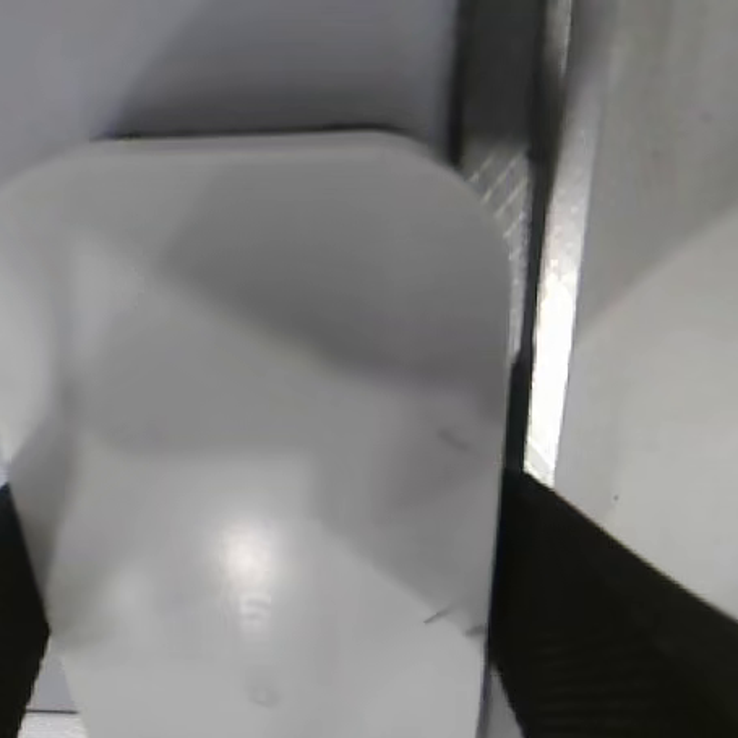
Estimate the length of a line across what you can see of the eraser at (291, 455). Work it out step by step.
Actual size ≈ 5.9 cm
Opposite edges: (18, 455), (500, 455)
Size in the image = 500 − 18 = 482 px
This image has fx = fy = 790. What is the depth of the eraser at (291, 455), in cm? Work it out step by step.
Distance from the camera = focal length × actual size ÷ size in the image = 790 × 5.9 ÷ 482 = 9.7 cm
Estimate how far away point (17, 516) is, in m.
0.103
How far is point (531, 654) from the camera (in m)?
0.102
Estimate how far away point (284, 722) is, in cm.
12.1
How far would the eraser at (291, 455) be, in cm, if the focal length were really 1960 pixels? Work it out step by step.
Distance from the camera = focal length × actual size ÷ size in the image = 1960 × 5.9 ÷ 482 = 24.0 cm
